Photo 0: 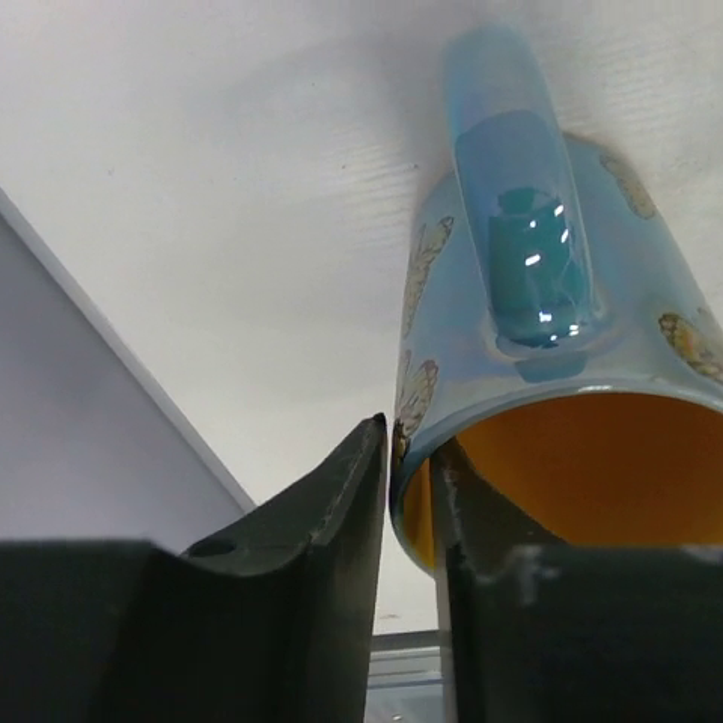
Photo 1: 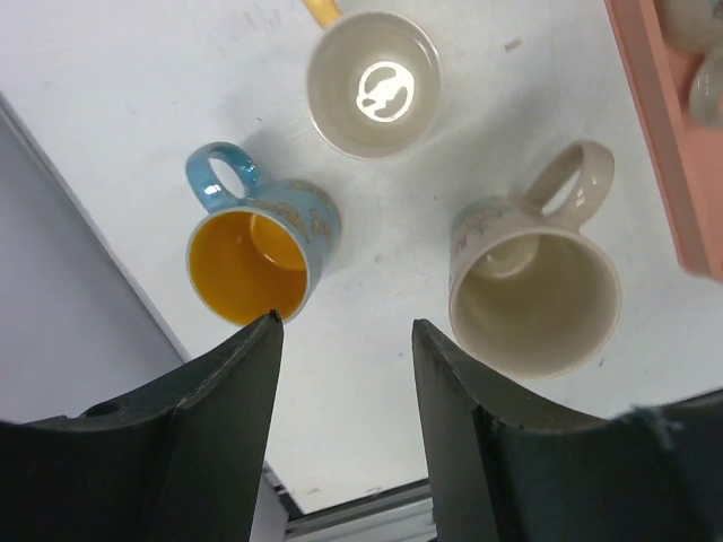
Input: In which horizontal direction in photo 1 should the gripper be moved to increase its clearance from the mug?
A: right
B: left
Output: B
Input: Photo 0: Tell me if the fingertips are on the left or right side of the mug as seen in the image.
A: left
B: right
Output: A
